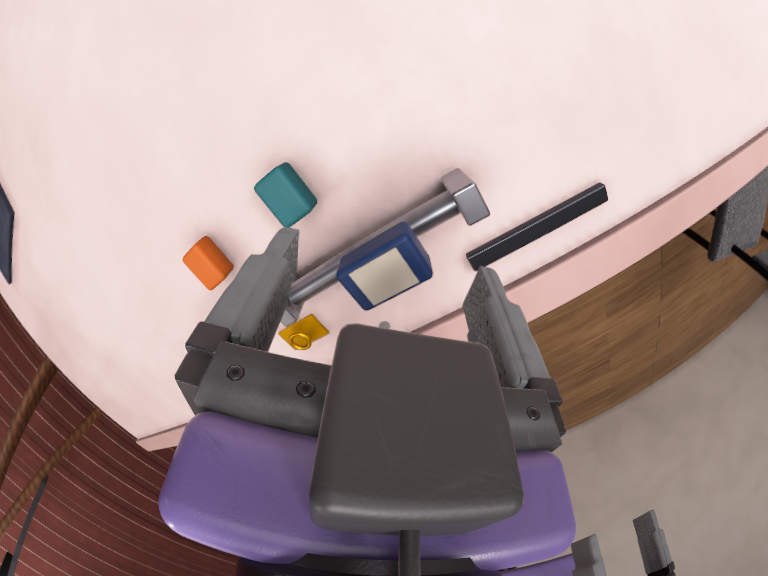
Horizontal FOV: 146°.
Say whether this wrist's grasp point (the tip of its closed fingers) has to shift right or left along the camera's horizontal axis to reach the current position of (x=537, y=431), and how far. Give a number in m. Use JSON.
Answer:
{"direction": "right", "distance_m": 0.040}

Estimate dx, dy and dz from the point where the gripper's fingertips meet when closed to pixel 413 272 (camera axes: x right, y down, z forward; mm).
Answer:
(22, -2, 79)

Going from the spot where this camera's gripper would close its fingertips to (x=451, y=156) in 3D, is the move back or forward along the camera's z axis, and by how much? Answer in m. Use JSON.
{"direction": "forward", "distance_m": 0.130}

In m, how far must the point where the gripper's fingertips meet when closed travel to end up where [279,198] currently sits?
0.183

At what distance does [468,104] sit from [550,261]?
22.1cm

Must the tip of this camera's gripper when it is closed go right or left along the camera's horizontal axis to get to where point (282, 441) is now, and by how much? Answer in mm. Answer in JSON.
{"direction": "left", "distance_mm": 22}

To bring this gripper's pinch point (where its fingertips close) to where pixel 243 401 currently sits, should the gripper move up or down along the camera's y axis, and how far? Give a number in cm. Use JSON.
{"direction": "down", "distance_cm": 3.5}

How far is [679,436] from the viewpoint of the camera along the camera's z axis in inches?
52.00

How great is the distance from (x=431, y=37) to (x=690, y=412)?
9.699 feet

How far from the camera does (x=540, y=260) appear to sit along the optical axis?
35.1 cm

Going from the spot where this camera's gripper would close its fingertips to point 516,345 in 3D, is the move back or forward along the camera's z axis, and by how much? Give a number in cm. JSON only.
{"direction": "back", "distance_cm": 4.9}

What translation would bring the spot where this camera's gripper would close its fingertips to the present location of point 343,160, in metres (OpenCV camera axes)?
(-0.044, -0.123, 0.136)

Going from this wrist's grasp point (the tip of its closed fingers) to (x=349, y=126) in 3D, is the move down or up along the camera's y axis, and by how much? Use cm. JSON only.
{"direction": "up", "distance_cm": 15.4}

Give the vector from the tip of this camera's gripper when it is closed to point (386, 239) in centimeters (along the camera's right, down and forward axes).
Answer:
(0.1, -2.8, 7.5)

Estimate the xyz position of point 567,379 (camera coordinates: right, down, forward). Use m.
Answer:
(1.213, 0.605, 1.675)

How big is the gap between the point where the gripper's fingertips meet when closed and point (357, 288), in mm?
92

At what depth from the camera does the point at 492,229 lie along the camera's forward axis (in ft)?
1.088

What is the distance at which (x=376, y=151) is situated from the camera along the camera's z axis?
0.288 metres

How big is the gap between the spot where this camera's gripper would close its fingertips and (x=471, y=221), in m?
0.133

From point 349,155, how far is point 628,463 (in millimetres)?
2728
